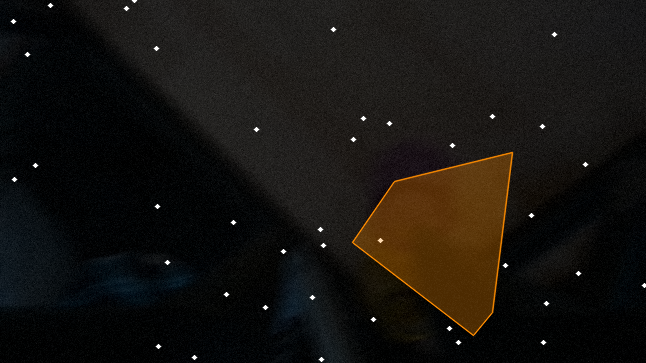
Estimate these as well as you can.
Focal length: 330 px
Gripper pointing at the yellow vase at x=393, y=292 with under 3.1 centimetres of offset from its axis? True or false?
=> false
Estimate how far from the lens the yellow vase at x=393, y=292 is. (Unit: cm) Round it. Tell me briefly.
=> From the viewpoint of this photo, the yellow vase at x=393, y=292 is 19 centimetres away.
